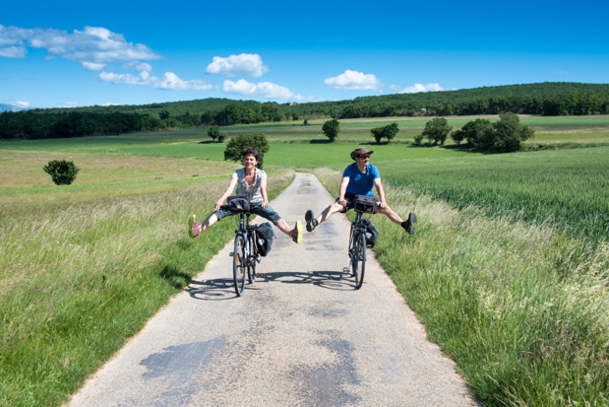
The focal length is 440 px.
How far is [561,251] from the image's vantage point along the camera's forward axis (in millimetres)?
8281

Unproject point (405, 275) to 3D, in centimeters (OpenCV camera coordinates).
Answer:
(163, 115, 712)

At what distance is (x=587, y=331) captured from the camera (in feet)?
13.4

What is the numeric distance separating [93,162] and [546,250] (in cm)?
8073

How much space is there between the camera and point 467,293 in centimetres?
569

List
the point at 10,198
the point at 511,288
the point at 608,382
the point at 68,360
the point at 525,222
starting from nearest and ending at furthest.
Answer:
the point at 608,382, the point at 68,360, the point at 511,288, the point at 525,222, the point at 10,198

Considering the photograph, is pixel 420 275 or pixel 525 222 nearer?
pixel 420 275

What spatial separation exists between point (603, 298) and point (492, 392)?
235cm

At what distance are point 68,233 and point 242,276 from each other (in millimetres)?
5007

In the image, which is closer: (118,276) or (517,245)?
(118,276)

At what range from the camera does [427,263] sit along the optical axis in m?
7.31

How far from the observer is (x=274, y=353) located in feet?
14.7

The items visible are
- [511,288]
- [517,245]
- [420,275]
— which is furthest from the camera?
[517,245]

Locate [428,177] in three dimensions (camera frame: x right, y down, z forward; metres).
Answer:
(7.98, -1.65, 28.56)

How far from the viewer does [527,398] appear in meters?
3.27

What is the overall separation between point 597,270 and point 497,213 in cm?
635

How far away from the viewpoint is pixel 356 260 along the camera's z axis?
713cm

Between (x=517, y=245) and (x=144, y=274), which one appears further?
(x=517, y=245)

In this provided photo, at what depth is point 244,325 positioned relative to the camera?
527 cm

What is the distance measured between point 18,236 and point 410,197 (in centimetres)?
1242

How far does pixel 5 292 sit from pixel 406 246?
6.43 meters

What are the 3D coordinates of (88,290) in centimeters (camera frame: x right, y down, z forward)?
(-281, 112, 575)

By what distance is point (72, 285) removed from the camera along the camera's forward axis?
18.8ft
